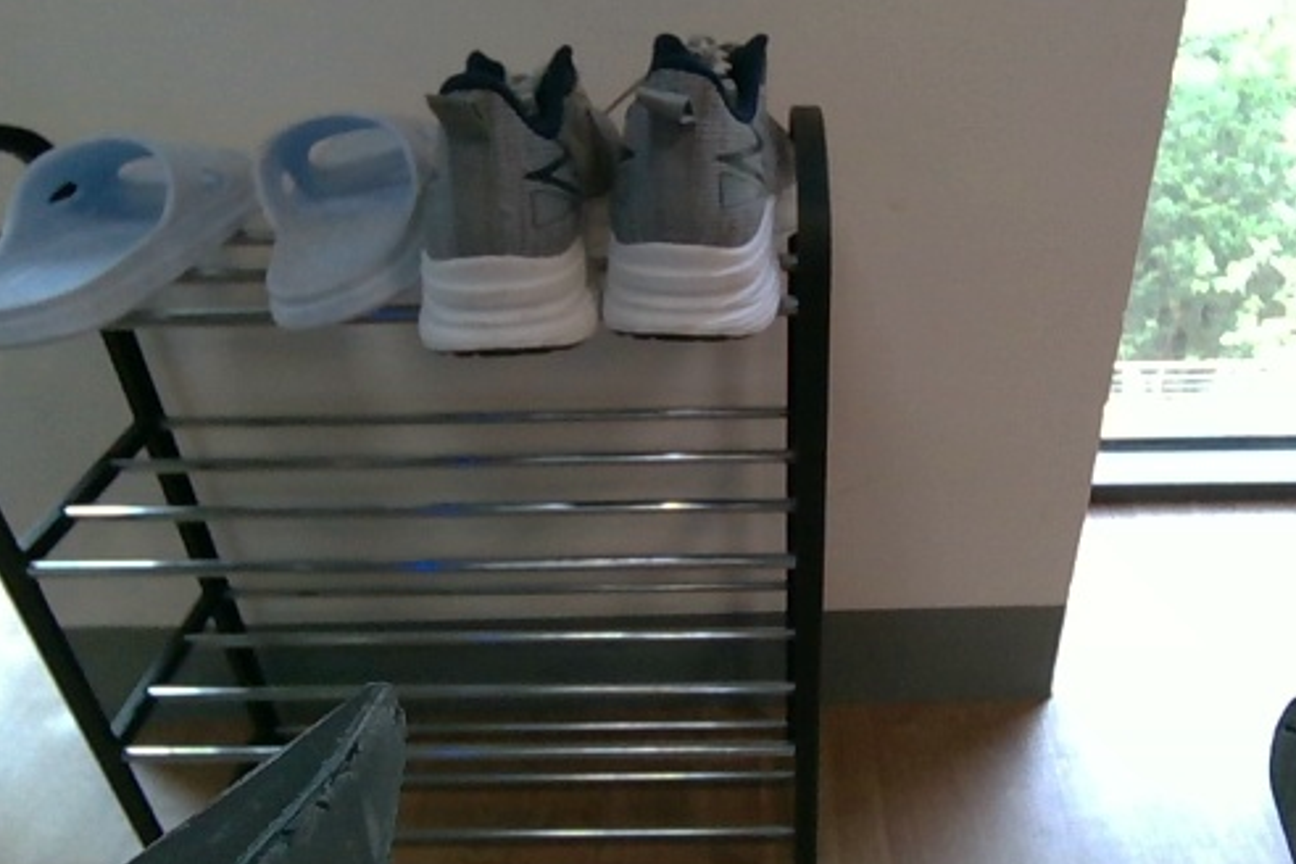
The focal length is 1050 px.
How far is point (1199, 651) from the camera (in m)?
1.07
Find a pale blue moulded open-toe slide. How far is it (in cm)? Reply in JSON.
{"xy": [111, 214], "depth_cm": 52.9}
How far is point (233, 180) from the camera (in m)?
0.56
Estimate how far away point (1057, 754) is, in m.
0.94
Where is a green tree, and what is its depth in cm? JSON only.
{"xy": [1242, 272], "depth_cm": 123.5}
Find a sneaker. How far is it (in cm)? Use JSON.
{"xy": [528, 148], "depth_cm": 45.3}
